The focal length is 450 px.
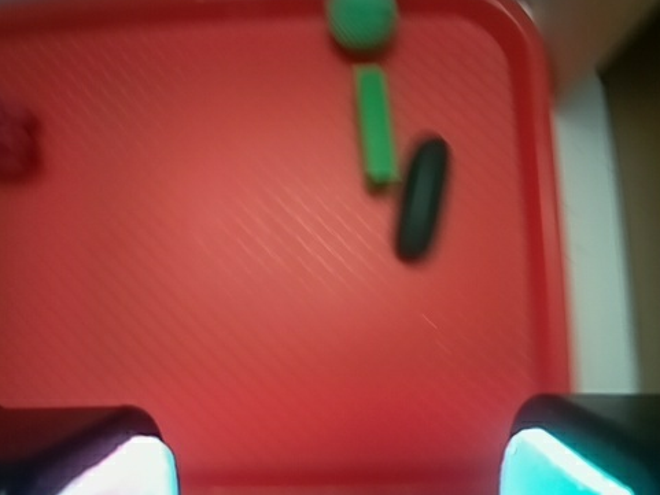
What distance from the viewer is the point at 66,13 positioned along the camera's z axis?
0.289m

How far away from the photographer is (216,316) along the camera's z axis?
0.878ft

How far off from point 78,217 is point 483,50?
276 mm

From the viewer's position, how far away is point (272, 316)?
26.7 centimetres

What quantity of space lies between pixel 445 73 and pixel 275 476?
264 millimetres

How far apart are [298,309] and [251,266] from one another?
38mm

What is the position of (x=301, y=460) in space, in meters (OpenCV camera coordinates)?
(-0.016, 0.120, 0.249)

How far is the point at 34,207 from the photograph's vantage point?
275mm

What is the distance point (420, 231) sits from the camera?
0.258 metres

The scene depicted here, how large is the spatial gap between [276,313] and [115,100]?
0.559 feet

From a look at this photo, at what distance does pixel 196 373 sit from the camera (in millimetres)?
262

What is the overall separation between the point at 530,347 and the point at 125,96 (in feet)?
0.961

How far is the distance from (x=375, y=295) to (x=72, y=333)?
0.184 metres

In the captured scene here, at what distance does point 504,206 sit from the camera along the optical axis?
0.272m

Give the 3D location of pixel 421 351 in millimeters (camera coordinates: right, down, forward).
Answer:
(53, 60, 259)

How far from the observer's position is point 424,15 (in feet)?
0.948

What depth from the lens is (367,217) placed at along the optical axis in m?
0.276

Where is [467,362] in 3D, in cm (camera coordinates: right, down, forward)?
(7.9, 6.6, 25.8)
